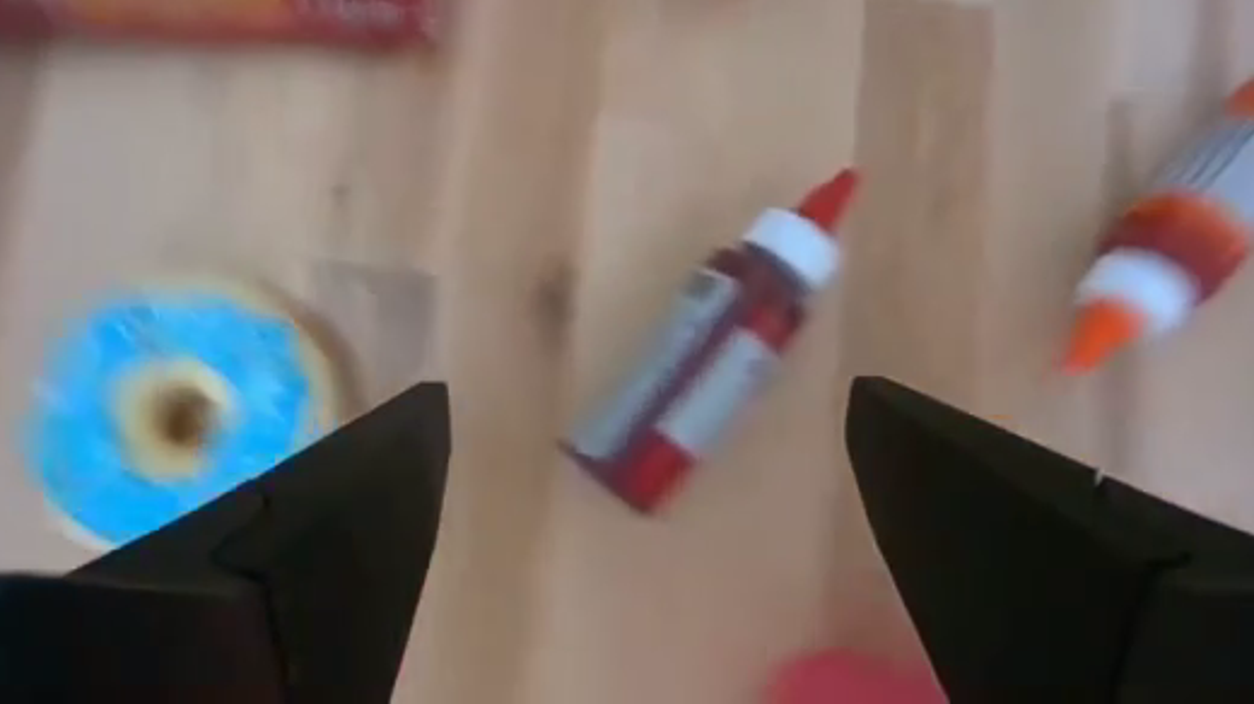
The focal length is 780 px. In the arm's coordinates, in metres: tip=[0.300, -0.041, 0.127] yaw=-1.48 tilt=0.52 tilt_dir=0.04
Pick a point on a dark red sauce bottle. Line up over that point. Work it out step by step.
Dark red sauce bottle: at (710, 348)
Spot straight below the gripper: (615, 415)
Offset right in the picture: about 0.026 m
Offset up in the picture: about 0.018 m
Picture right, in the arm's axes = (cos(yaw), sin(yaw)) = (cos(-1.48), sin(-1.48)) = (0.091, -0.996)
Picture up, in the arm's axes = (-sin(yaw), cos(yaw)) = (0.996, 0.091)
Move = offset right * picture right + offset up * picture up = 0.026 * (0.091, -0.996) + 0.018 * (0.996, 0.091) = (0.020, -0.024) m
New position = tip + move = (0.300, -0.041) + (0.020, -0.024) = (0.320, -0.065) m
Length of the move = sqrt(0.020^2 + (-0.024)^2) = 0.031 m
Lined up already (within 0.02 m)? 0.031 >= 0.02, so no
